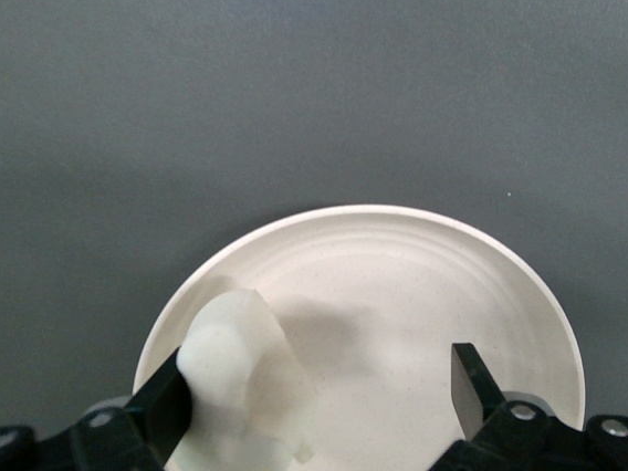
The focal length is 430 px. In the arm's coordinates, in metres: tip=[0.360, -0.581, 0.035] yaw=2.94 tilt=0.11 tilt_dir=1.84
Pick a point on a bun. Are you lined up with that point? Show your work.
Bun: pixel (236, 365)
Where the gripper would land: (328, 331)
Error right in the image ≈ -0.028 m
Error up in the image ≈ 0.020 m (as if seen from straight overhead; perspective puts the point's pixel below the landing spot)
Image right, in the arm's axes = (cos(yaw), sin(yaw)) = (cos(2.94), sin(2.94)) = (-0.980, 0.200)
Image up, in the arm's axes = (-sin(yaw), cos(yaw)) = (-0.200, -0.980)
Move = error right * image right + error up * image up = -0.028 * (-0.980, 0.200) + 0.020 * (-0.200, -0.980) = (0.023, -0.025) m
Target = tip + move = (0.360, -0.581) + (0.023, -0.025) = (0.383, -0.606) m
Distance to move = sqrt(0.023^2 + (-0.025)^2) = 0.034 m
Lined up (within 0.02 m)? 0.034 >= 0.02, so no
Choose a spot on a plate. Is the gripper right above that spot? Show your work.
Plate: pixel (418, 284)
Where the gripper would land: (328, 331)
Error right in the image ≈ 0.041 m
Error up in the image ≈ 0.022 m
Image right, in the arm's axes = (cos(yaw), sin(yaw)) = (cos(2.94), sin(2.94)) = (-0.980, 0.200)
Image up, in the arm's axes = (-sin(yaw), cos(yaw)) = (-0.200, -0.980)
Move = error right * image right + error up * image up = 0.041 * (-0.980, 0.200) + 0.022 * (-0.200, -0.980) = (-0.045, -0.013) m
Target = tip + move = (0.360, -0.581) + (-0.045, -0.013) = (0.315, -0.594) m
Distance to move = sqrt((-0.045)^2 + (-0.013)^2) = 0.047 m
Lined up (within 0.02 m)? 0.047 >= 0.02, so no
